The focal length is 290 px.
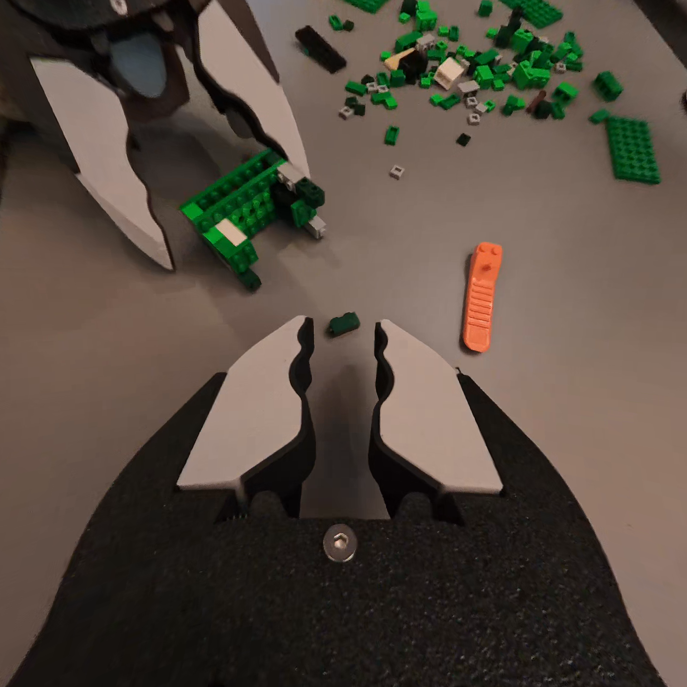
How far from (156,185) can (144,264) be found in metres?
0.062

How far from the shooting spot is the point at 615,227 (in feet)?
0.684

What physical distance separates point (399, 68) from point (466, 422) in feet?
0.982

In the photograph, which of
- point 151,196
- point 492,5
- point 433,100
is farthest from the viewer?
point 492,5

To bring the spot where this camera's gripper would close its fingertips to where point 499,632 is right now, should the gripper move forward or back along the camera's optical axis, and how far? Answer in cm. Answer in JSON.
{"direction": "back", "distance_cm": 10.3}

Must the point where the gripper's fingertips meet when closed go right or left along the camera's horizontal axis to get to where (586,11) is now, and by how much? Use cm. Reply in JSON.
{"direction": "right", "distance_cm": 24.4}

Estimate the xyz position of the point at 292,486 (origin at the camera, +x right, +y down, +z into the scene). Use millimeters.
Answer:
(-13, 37, 75)

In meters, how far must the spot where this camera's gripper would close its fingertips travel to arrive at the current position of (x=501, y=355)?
0.102

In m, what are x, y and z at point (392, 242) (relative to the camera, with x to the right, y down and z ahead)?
(0.033, -0.069, 0.196)

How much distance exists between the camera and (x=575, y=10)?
0.288 m

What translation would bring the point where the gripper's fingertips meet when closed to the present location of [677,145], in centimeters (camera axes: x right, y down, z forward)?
(27.5, -15.3, 9.4)

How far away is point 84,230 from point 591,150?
377mm

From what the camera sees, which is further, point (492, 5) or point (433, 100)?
point (492, 5)

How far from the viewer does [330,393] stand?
162mm

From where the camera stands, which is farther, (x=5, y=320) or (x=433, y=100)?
(x=433, y=100)

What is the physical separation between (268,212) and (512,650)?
0.675ft

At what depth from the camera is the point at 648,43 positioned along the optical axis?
0.911ft

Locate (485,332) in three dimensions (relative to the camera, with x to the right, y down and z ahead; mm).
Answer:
(85, -7, 173)

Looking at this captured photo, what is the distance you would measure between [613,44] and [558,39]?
53mm

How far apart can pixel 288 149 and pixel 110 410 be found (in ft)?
0.591

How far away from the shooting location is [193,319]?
17.1 cm

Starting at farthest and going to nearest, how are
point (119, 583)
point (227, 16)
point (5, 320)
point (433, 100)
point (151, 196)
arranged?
point (433, 100) > point (151, 196) > point (5, 320) > point (227, 16) > point (119, 583)

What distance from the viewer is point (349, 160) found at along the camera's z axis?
0.215m

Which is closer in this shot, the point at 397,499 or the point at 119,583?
the point at 119,583

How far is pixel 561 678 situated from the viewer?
0.121ft

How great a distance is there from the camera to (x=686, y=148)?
237mm

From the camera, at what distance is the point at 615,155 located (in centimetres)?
22.6
